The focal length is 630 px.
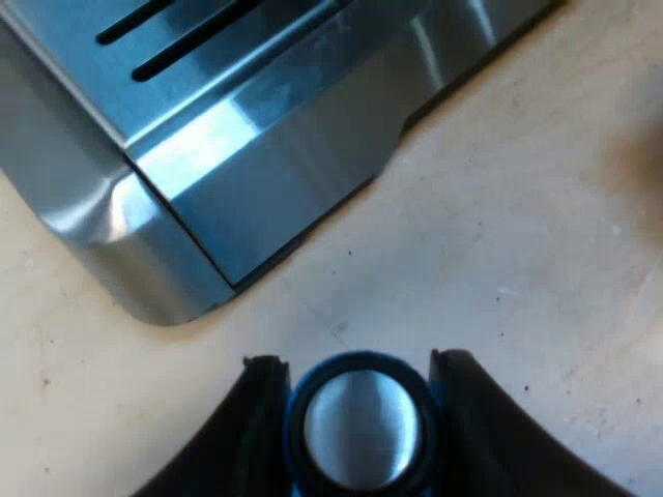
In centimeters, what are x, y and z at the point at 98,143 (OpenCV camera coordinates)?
(-5.3, -2.6, 13.9)

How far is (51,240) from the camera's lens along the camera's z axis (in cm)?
19.5

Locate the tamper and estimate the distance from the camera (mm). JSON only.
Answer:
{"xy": [364, 430], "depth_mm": 97}

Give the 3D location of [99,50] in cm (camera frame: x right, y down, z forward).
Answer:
(-5.6, -5.0, 14.9)

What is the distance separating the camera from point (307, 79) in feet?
0.477

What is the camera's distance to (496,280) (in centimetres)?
17.8

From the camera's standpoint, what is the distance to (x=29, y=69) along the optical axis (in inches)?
5.90

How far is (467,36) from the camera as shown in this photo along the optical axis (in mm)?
169

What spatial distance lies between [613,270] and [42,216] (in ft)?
0.482

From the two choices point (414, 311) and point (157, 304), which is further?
point (414, 311)

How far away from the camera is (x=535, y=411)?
0.163 meters

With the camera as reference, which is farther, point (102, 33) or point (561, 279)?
point (561, 279)

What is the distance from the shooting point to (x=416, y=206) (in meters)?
0.190

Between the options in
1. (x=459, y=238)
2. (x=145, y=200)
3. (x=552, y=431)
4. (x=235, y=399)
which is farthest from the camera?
(x=459, y=238)

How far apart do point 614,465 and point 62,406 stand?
0.145 metres

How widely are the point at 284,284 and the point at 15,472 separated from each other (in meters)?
0.086

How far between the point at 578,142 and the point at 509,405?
4.96 inches

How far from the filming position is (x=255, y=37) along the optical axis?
14.7 cm
